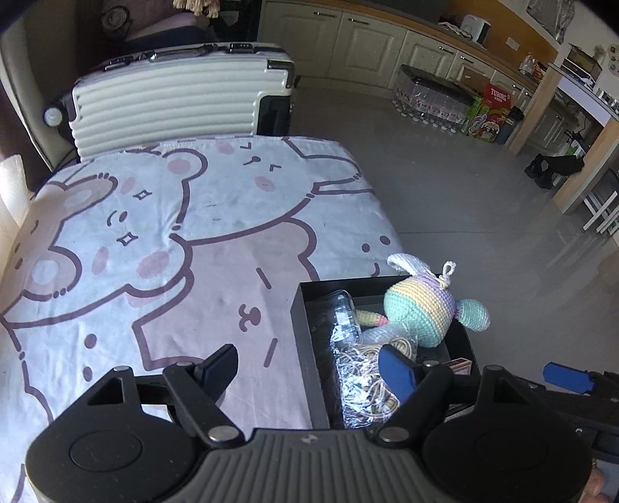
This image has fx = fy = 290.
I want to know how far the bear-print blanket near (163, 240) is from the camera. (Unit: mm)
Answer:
about 383 mm
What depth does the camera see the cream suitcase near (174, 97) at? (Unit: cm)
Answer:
about 42.8 cm
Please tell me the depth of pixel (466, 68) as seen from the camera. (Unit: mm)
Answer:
about 1123 mm
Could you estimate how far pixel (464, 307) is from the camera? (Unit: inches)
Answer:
about 12.4 in
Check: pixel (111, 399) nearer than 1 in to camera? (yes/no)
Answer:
no
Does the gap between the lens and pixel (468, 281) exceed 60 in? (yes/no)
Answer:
no
